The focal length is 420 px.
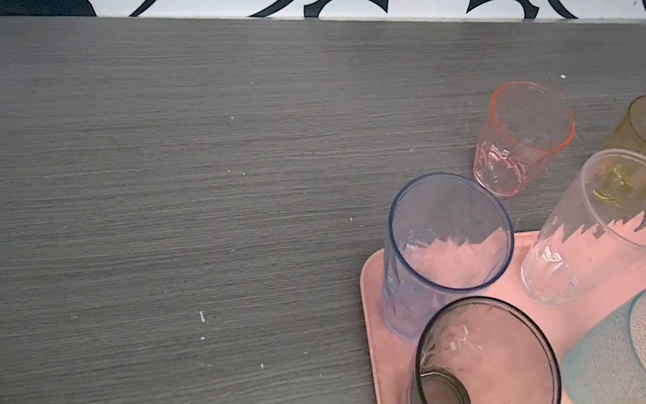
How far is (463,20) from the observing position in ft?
2.120

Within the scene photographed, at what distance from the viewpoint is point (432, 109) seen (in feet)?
1.689

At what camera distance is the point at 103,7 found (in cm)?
60.6

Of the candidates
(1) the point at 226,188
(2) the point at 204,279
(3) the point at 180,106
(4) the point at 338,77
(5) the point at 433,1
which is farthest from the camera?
(5) the point at 433,1

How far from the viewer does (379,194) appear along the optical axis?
1.471 feet

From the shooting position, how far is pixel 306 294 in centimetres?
39.1

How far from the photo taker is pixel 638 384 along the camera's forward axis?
0.812ft

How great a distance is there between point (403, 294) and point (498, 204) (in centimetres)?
8.6

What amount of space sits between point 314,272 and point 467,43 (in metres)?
0.385

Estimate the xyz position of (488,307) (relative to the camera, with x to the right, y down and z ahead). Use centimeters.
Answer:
(10.1, 6.0, 23.9)

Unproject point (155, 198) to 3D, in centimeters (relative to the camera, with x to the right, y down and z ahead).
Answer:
(-15.9, -0.1, 44.3)

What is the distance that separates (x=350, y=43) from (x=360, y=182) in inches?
8.19

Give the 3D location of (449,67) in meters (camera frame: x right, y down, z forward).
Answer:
(0.172, -0.166, 0.556)

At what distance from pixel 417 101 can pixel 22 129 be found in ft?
1.393

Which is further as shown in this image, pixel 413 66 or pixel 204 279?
pixel 413 66

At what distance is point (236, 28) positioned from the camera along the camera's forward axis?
577 mm

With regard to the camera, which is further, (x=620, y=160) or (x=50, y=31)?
(x=50, y=31)

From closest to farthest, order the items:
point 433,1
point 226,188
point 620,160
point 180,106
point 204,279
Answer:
point 620,160 → point 204,279 → point 226,188 → point 180,106 → point 433,1

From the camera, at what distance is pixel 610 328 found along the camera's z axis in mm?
272

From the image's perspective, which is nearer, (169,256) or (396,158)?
(169,256)

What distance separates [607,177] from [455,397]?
210mm

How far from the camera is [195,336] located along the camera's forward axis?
37.2 centimetres

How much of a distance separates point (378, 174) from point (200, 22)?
30.2 cm
